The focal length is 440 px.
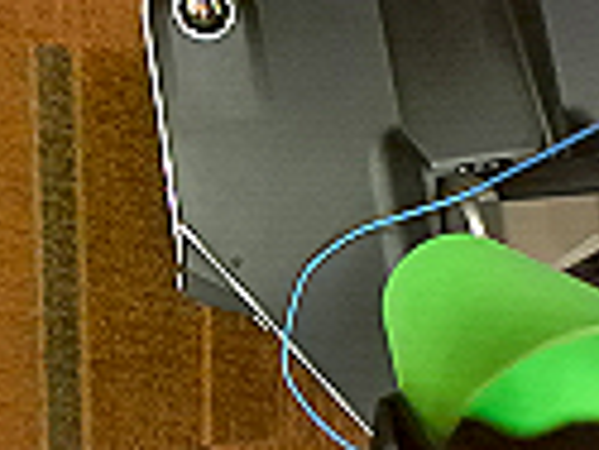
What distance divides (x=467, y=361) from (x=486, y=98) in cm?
42.9

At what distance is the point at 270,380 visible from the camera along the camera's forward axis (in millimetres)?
733

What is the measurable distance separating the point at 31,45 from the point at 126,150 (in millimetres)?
190

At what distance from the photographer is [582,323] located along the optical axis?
97 millimetres

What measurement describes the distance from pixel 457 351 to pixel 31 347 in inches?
28.32

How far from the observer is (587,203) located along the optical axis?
247mm

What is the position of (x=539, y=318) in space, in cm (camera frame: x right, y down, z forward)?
(6.1, 2.4, 10.6)

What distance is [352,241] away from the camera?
40.6 centimetres

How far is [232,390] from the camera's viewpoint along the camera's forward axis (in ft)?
2.37

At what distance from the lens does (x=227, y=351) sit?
2.349 ft

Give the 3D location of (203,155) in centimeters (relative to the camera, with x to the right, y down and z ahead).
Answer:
(-8.8, -6.4, 40.9)

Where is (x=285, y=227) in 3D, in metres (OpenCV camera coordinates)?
(-0.013, 0.002, 0.407)

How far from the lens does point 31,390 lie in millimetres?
672

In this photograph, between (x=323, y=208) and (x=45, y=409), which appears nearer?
(x=323, y=208)

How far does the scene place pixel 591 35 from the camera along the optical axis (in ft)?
1.56

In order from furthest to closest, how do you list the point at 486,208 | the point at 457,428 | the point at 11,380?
the point at 11,380 → the point at 486,208 → the point at 457,428

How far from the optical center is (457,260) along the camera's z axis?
154 millimetres

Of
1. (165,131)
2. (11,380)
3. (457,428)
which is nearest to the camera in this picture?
(457,428)

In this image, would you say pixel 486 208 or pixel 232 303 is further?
pixel 232 303

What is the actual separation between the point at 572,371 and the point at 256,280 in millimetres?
295

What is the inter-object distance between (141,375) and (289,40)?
0.55m

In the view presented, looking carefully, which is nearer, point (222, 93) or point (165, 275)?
point (222, 93)

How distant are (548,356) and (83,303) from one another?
2.223 ft
